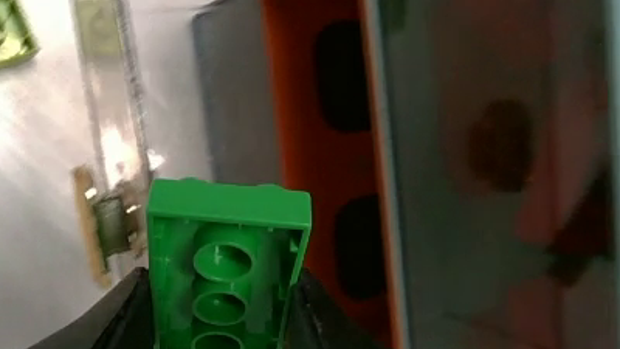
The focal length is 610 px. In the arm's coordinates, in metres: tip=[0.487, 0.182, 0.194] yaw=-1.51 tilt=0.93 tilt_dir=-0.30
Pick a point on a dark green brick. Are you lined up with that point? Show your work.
Dark green brick: pixel (223, 282)
Spot straight below the gripper: (222, 281)
Offset right in the picture ≈ -0.007 m
Offset up in the picture ≈ 0.002 m
Picture right, in the arm's axes = (cos(yaw), sin(yaw)) = (cos(-1.51), sin(-1.51)) = (0.061, -0.998)
Picture up, in the arm's axes = (-sin(yaw), cos(yaw)) = (0.998, 0.061)
Move = offset right · picture right + offset up · picture up = -0.007 · (0.061, -0.998) + 0.002 · (0.998, 0.061) = (0.002, 0.007) m
Goal = tip + move = (0.487, 0.182) + (0.002, 0.007) = (0.489, 0.189) m
Length of the move = √(0.002² + 0.007²) = 0.007 m
Lined up (within 0.02 m)? 0.007 < 0.02, so yes
